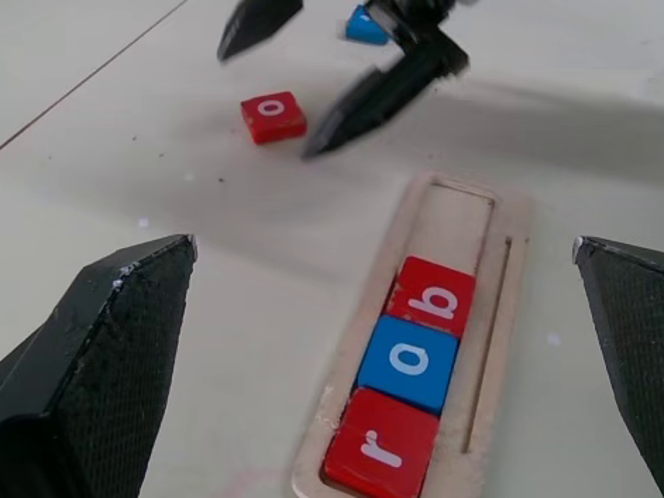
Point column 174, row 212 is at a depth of 25 centimeters.
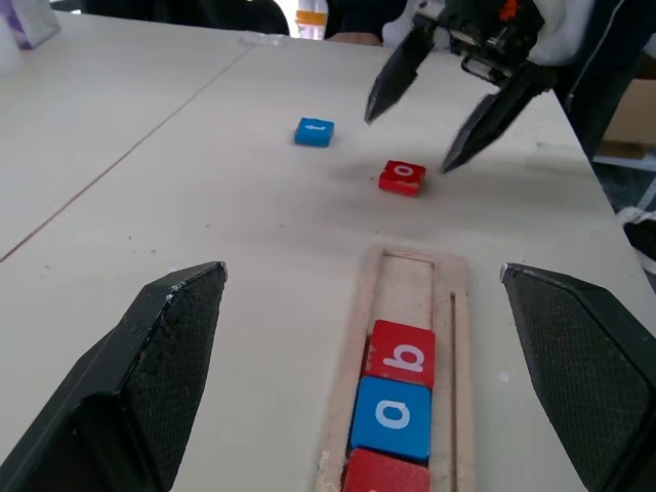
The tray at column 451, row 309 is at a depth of 22 centimeters.
